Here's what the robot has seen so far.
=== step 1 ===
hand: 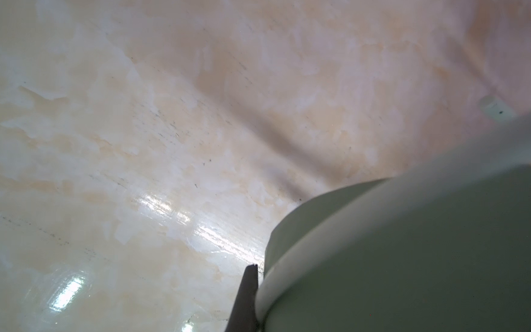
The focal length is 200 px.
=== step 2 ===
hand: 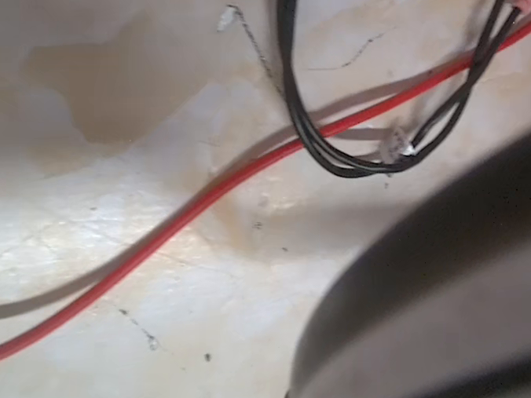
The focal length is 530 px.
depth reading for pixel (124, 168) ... 144 mm
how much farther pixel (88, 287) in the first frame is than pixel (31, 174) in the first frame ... 29 mm
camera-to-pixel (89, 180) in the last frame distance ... 142 mm
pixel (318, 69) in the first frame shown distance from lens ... 155 mm
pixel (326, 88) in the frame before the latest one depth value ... 159 mm
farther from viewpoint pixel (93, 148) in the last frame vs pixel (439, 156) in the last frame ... pixel (439, 156) in the last frame
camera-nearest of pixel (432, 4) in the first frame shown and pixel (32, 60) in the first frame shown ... pixel (32, 60) in the first frame shown
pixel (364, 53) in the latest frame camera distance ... 156 mm
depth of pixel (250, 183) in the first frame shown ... 169 mm
